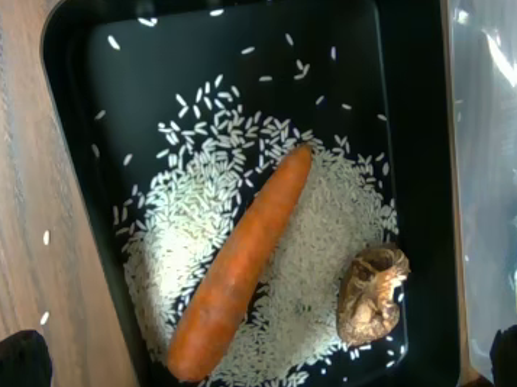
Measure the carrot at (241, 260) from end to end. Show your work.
Real span ≈ 13.3 cm
Edges: (181, 378), (301, 147)
Span in pixels = sqrt((301 - 181)^2 + (378 - 147)^2) = 260 px
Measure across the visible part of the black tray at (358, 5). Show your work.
Real span ≈ 19.1 cm
Edges: (92, 228), (451, 191)
Span in pixels = sqrt((451 - 92)^2 + (228 - 191)^2) = 361 px
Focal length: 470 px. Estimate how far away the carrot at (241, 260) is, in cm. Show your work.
Distance = focal length * real span / span in pixels = 470 * 13.3 / 260 = 24.0 cm
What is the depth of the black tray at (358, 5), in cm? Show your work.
Distance = focal length * real span / span in pixels = 470 * 19.1 / 361 = 24.9 cm
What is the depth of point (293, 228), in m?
0.27
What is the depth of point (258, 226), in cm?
24.1
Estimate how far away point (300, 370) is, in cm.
29.2
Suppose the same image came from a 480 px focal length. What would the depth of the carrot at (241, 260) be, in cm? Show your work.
Distance = focal length * real span / span in pixels = 480 * 13.3 / 260 = 24.6 cm
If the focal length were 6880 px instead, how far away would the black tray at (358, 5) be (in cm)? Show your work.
Distance = focal length * real span / span in pixels = 6880 * 19.1 / 361 = 364.0 cm
